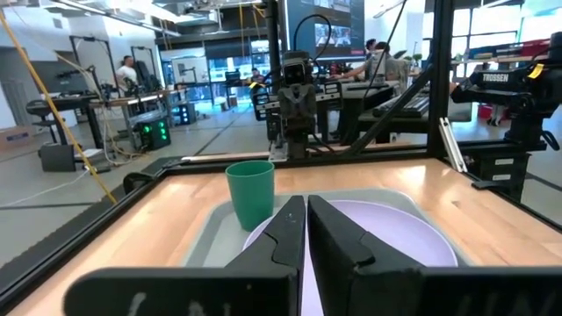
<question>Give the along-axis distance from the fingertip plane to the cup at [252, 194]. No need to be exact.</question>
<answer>around 31 cm</answer>
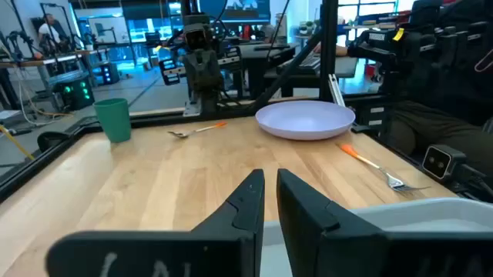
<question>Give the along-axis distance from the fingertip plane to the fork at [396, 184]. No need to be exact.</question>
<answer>around 26 cm</answer>
